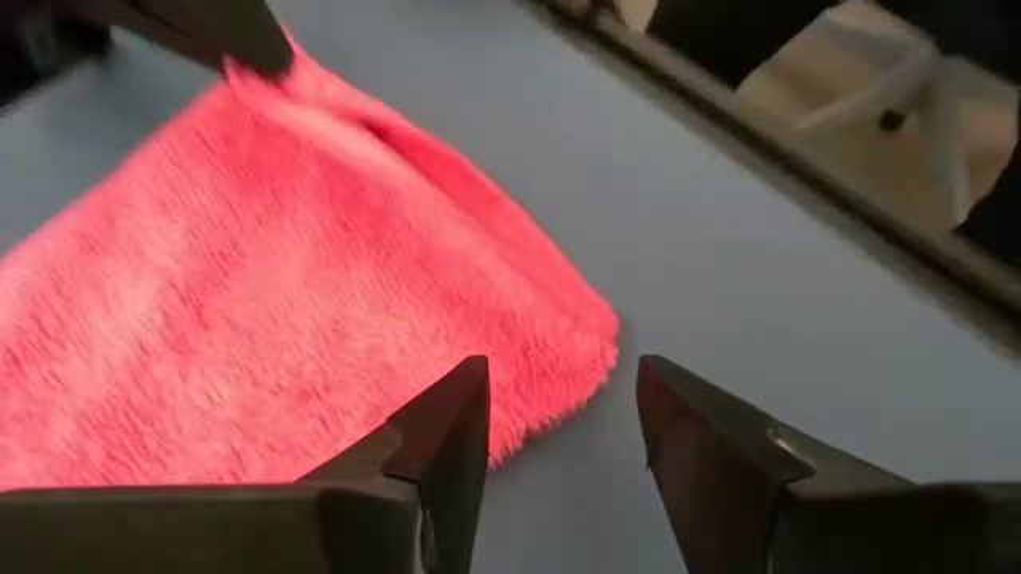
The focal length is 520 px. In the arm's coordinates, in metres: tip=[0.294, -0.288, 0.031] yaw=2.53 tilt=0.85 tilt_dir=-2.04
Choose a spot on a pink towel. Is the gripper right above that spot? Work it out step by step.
Pink towel: at (295, 260)
Going straight down, the gripper lands at: (571, 415)
Offset right in the picture ~ -0.086 m
Offset up in the picture ~ 0.055 m
Picture right, in the arm's axes = (cos(yaw), sin(yaw)) = (cos(2.53), sin(2.53)) = (-0.819, 0.574)
Picture up, in the arm's axes = (-sin(yaw), cos(yaw)) = (-0.574, -0.819)
Move = offset right * picture right + offset up * picture up = -0.086 * (-0.819, 0.574) + 0.055 * (-0.574, -0.819) = (0.039, -0.094) m
Target = tip + move = (0.294, -0.288) + (0.039, -0.094) = (0.333, -0.382) m
Length of the move = sqrt(0.039**2 + (-0.094)**2) = 0.102 m
Lined up (within 0.02 m)? 0.102 >= 0.02, so no
